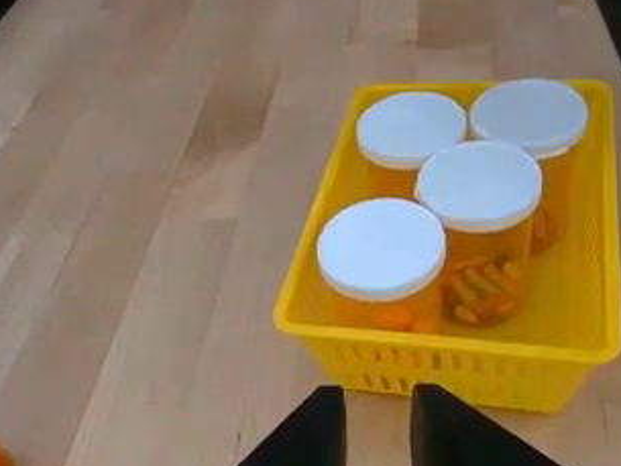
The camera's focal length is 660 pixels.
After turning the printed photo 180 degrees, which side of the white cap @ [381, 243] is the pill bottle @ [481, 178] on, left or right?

left

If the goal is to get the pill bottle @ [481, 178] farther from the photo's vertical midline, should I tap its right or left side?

left

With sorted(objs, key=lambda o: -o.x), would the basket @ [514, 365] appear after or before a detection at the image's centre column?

before

